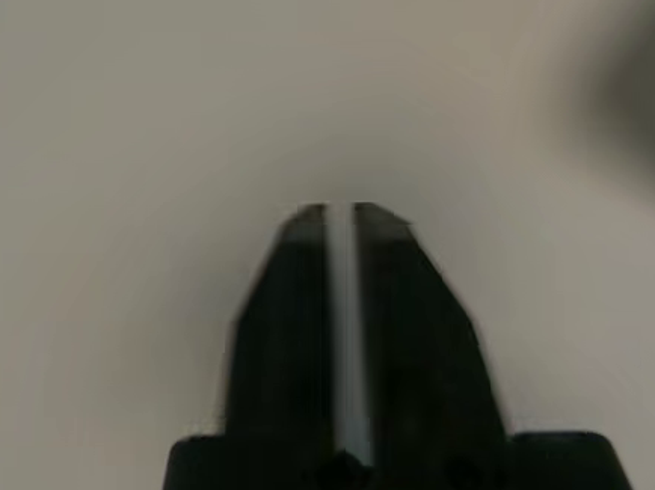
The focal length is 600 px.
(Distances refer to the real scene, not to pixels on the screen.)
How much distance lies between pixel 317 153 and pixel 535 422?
0.109 meters

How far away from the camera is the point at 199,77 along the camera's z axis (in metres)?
0.226

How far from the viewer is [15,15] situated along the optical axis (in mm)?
254

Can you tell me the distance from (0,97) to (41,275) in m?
0.086

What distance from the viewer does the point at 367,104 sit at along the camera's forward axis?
0.210m

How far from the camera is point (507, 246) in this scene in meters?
0.189

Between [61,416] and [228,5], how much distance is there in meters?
0.166

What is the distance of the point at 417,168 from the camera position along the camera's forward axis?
201mm

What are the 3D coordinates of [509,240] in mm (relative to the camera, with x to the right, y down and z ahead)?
(57, -2, 189)

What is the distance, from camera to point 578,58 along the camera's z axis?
0.200m

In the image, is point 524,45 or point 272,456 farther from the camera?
point 524,45

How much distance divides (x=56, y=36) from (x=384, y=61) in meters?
0.143

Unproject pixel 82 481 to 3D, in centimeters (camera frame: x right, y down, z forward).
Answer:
(-7.9, 7.6, 19.2)

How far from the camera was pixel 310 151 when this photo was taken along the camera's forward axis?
0.686 feet

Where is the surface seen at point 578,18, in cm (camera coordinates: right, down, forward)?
(8.7, -7.9, 20.4)

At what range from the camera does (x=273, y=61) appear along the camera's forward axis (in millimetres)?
222

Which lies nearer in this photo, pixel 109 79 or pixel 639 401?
pixel 639 401

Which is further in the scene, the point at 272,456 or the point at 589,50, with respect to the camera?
the point at 589,50

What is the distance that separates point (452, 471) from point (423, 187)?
143mm

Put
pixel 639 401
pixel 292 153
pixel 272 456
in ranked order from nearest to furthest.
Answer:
pixel 272 456 → pixel 639 401 → pixel 292 153

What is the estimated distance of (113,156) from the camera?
0.735 feet

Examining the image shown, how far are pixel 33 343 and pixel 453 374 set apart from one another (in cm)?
18.0

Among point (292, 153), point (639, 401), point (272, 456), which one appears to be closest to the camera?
point (272, 456)
